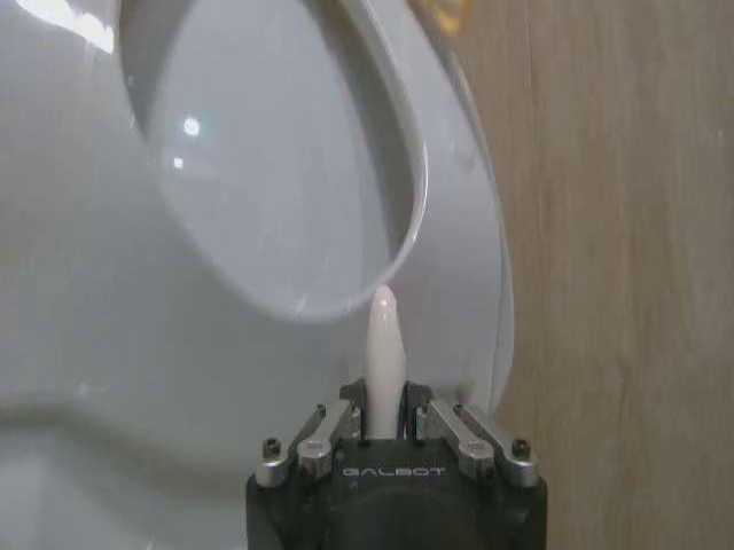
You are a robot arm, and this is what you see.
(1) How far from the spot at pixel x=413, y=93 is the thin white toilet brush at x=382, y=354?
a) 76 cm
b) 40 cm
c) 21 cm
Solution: c) 21 cm
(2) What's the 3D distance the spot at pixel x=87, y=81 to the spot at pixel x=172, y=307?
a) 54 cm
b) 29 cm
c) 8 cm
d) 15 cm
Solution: c) 8 cm
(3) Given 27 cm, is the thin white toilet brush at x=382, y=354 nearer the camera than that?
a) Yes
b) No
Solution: a) Yes
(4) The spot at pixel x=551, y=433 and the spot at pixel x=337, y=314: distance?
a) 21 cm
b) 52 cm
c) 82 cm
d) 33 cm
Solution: b) 52 cm
